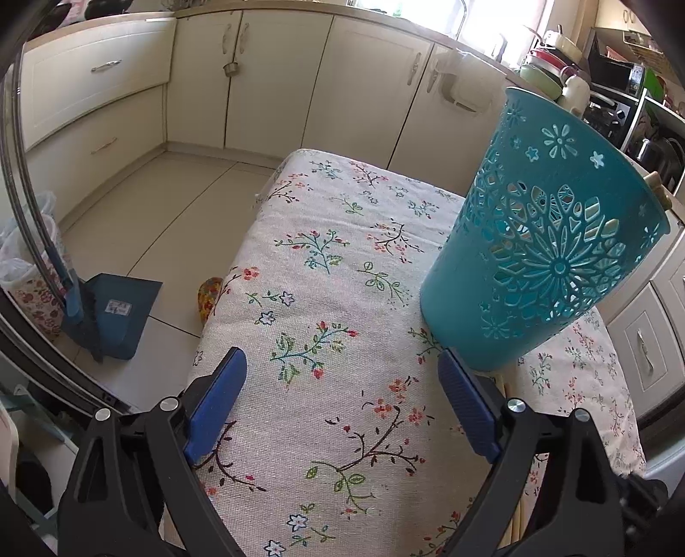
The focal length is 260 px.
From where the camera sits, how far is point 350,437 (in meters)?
0.114

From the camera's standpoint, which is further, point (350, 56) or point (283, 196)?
point (350, 56)

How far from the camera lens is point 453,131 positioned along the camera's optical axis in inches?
32.60

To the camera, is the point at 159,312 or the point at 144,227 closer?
the point at 159,312

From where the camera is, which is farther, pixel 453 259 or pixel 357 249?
pixel 357 249

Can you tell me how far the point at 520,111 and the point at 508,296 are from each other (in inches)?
3.65

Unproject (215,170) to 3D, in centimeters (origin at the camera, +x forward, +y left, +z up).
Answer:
(101.0, 56.3, 48.4)

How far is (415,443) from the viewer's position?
0.117m

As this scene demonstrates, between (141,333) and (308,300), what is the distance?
580mm

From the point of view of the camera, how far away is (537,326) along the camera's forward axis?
0.113 m

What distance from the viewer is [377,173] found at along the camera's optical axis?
31.3cm

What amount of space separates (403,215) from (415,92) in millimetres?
811

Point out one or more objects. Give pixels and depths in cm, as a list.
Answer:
- teal perforated basket (544, 240): 8.9 cm
- floral tablecloth (343, 300): 17.0 cm
- blue dustpan (116, 313): 48.1 cm

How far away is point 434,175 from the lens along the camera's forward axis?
3.231 ft

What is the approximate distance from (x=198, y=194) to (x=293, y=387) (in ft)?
3.283

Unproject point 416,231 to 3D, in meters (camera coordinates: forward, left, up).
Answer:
(0.250, -0.074, 0.047)

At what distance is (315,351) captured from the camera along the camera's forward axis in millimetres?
142

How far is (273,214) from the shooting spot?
20.7cm
